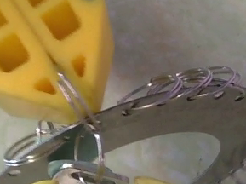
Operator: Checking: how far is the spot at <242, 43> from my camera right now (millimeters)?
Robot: 371 mm.
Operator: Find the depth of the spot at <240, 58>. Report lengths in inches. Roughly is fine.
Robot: 14 in.
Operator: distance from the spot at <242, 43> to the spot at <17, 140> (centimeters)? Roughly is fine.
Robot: 26 cm.
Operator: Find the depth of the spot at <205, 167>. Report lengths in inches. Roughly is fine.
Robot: 12 in.
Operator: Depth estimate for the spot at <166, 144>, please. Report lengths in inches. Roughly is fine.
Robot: 12 in.
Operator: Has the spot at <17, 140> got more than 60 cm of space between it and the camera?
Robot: No.
